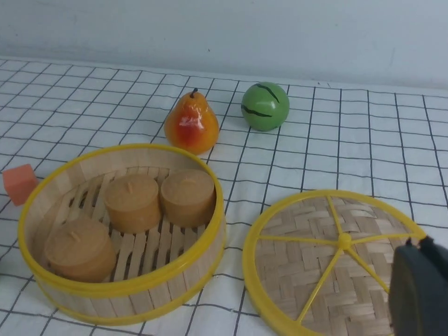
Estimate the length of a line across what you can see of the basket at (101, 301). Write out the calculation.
Real size ≈ 20.1 cm
Opposite edges: (24, 259), (223, 210)
Size in pixels = √((223 − 24)² + (259 − 210)²) = 205 px
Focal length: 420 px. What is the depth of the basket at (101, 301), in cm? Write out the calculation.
Distance = focal length × real size / size in pixels = 420 × 20.1 / 205 = 41.2 cm
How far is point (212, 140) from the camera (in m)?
0.628
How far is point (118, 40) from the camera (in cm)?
85.6
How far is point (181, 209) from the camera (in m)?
0.480
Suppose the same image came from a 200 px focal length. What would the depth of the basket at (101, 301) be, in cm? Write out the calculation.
Distance = focal length × real size / size in pixels = 200 × 20.1 / 205 = 19.6 cm
